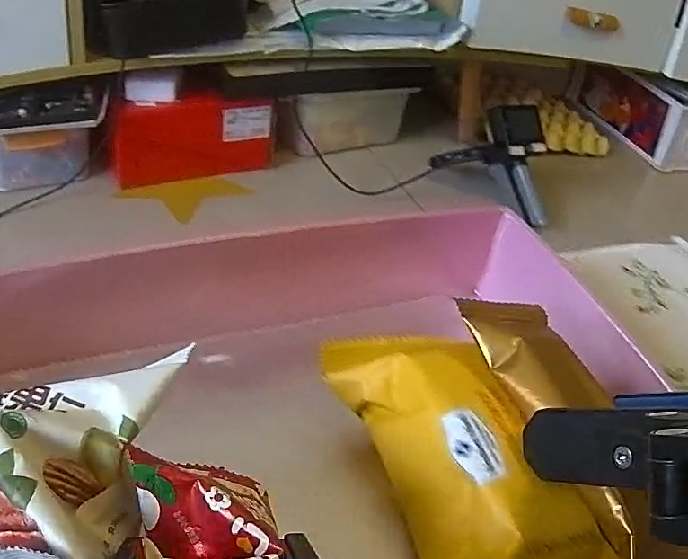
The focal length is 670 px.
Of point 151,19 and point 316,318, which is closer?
point 316,318

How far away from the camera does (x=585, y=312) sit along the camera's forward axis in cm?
24.3

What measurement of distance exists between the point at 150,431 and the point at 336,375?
6.4 centimetres

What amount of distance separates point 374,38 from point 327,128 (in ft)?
0.58

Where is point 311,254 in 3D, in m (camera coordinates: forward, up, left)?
(0.247, 0.009, 0.012)

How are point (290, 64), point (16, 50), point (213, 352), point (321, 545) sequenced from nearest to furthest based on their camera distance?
point (321, 545) → point (213, 352) → point (16, 50) → point (290, 64)

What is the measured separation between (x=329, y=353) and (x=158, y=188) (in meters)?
0.77

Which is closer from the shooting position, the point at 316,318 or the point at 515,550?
the point at 515,550

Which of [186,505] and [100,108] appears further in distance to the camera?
[100,108]

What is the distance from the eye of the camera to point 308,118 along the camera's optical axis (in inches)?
38.78

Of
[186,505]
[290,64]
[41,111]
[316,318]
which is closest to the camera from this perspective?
[186,505]

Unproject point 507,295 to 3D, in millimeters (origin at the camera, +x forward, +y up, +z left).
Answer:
(281, -5, -70)

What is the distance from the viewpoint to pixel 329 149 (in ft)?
3.42

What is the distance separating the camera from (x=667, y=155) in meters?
1.29

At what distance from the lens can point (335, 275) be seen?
10.10 inches

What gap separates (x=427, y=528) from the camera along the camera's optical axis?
6.86 inches

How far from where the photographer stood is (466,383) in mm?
192

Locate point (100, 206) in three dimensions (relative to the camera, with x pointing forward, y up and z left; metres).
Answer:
(0.871, 0.107, 0.327)

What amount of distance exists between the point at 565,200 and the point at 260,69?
1.792 ft

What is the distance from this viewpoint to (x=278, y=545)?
0.12m

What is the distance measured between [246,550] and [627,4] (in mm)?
1163

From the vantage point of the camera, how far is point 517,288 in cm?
27.6

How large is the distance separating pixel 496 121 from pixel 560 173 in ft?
0.90
